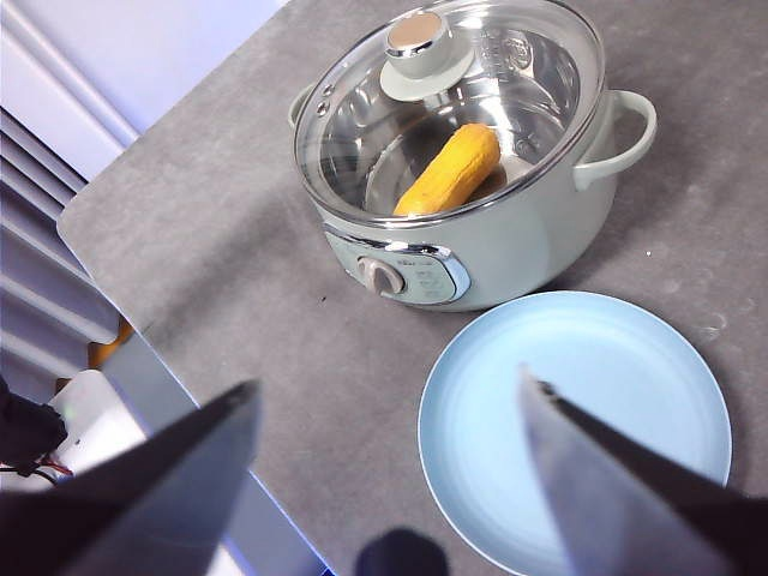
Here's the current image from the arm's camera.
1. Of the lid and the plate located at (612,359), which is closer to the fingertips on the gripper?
the plate
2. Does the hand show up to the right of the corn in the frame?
no
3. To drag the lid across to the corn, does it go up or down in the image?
down
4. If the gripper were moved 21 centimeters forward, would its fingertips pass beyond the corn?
no
